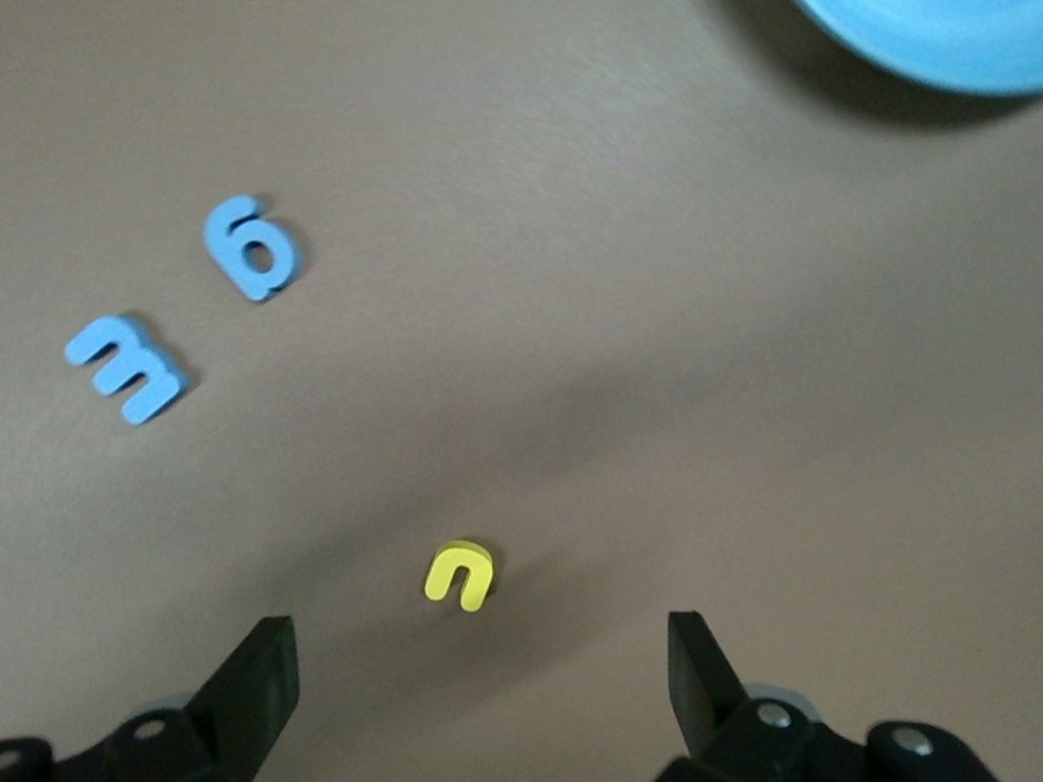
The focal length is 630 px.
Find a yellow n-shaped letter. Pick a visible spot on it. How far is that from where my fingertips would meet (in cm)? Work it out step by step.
Where the fingertips would meet: pixel (483, 623), depth ~ 16.4 cm
Yellow n-shaped letter: pixel (458, 554), depth ~ 23.8 cm
Forward = object depth - fingertip depth = 23.8 - 16.4 = 7.4 cm
Right of the fingertips ~ -1.4 cm
Down from the fingertips ~ 0.1 cm
Straight-line distance = sqrt(forward**2 + right**2 + down**2) = sqrt(7.4**2 + (-1.4)**2 + 0.1**2) = 7.5 cm
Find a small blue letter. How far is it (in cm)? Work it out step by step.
Pixel: (121, 333)
Edge pixels: (88, 326), (164, 406)
Size in the image = sqrt((164 - 88)**2 + (406 - 326)**2) = 110 px
Physical size ~ 3.7 cm
Distance from the camera = focal length * physical size / size in the image = 630 * 3.7 / 110 = 21.2 cm
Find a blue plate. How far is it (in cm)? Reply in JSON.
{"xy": [980, 48], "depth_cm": 20.9}
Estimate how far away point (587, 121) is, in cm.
22.2
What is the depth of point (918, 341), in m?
0.243
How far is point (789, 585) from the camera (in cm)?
25.7
